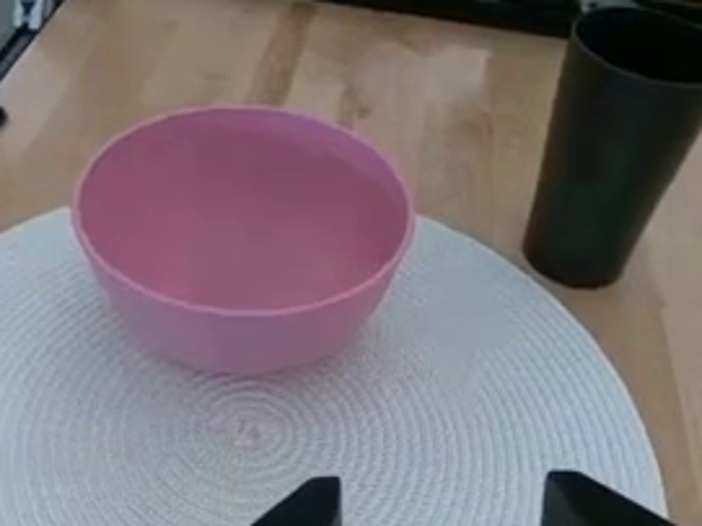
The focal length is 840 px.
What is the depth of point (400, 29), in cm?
64.3
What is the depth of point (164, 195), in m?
0.410
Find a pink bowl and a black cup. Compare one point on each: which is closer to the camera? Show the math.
Pink bowl: at (242, 205), depth ≈ 43.0 cm
Black cup: at (599, 123), depth ≈ 39.0 cm
Comparison: 39.0 < 43.0
Answer: black cup
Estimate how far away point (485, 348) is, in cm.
41.8
